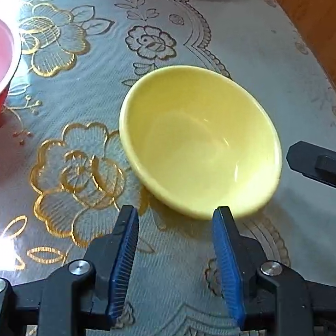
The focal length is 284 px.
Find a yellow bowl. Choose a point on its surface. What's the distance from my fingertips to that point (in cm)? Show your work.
Where the fingertips would meet: pixel (174, 212), depth ≈ 13.1 cm
Yellow bowl: pixel (201, 140), depth ≈ 23.1 cm
Forward = object depth - fingertip depth = 23.1 - 13.1 = 10.0 cm
Right of the fingertips ≈ 2.3 cm
Down from the fingertips ≈ -3.3 cm
Straight-line distance = sqrt(forward^2 + right^2 + down^2) = sqrt(10.0^2 + 2.3^2 + (-3.3)^2) = 10.8 cm
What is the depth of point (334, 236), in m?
0.24
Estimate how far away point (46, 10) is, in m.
0.26
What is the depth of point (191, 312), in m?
0.16
